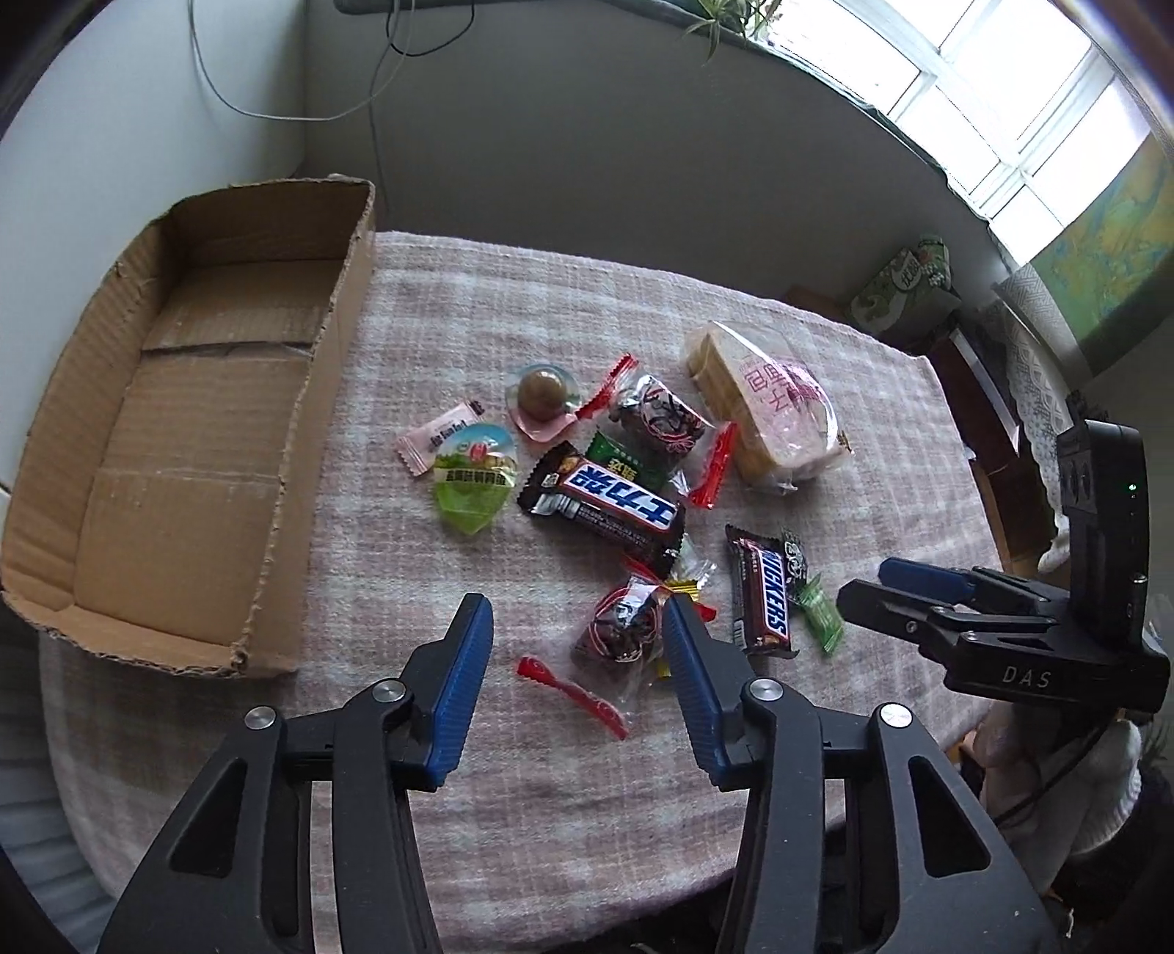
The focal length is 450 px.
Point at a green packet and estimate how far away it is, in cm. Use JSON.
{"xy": [475, 468], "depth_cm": 19.8}
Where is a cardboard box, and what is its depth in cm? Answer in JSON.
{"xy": [226, 303], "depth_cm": 20.2}
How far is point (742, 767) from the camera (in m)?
0.062
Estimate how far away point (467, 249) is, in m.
0.273
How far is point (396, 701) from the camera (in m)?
0.072
